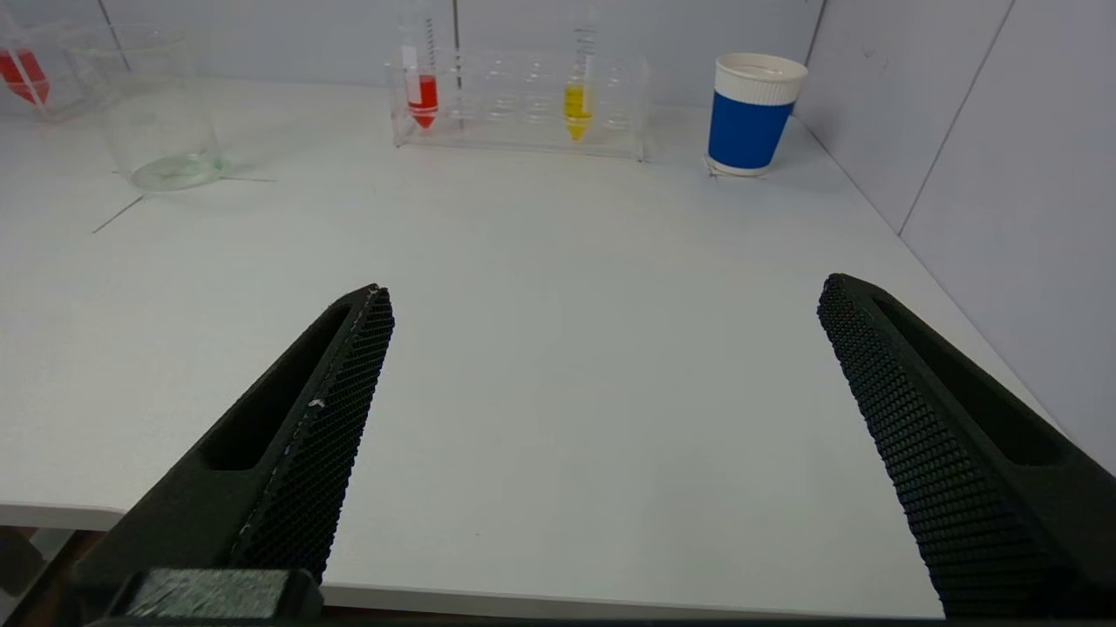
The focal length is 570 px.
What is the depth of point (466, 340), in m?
0.318
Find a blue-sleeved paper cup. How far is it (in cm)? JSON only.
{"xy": [757, 85], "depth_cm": 45.9}
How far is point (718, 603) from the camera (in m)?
0.209
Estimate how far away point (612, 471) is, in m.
0.253
